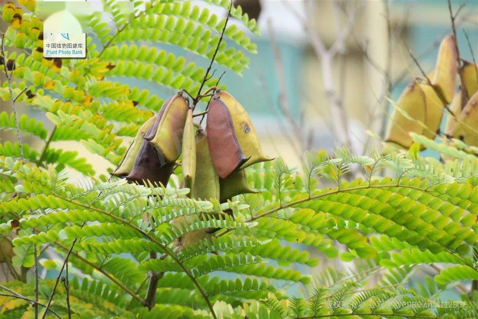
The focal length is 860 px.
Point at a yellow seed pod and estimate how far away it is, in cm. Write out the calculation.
Position in the image: (243, 130)
Edges: (225, 91), (258, 161)
Size in the image = √((258 - 225)² + (161 - 91)²) = 77 px
Actual size ≈ 7.1 cm
Depth = focal length · actual size / size in the image = 860 · 7.1 / 77 = 79.3 cm
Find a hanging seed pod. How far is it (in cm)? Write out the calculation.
Position in the image: (189, 152)
Edges: (190, 108), (190, 196)
Size in the image = 196 - 108 = 88 px
Actual size ≈ 7.6 cm
Depth = focal length · actual size / size in the image = 860 · 7.6 / 88 = 74.3 cm
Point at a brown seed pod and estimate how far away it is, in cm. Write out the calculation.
Position in the image: (223, 139)
Edges: (214, 97), (230, 174)
Size in the image = √((230 - 214)² + (174 - 97)²) = 79 px
Actual size ≈ 7.1 cm
Depth = focal length · actual size / size in the image = 860 · 7.1 / 79 = 77.3 cm
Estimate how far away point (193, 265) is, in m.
0.840
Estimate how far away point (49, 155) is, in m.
1.111
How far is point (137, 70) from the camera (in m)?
1.102
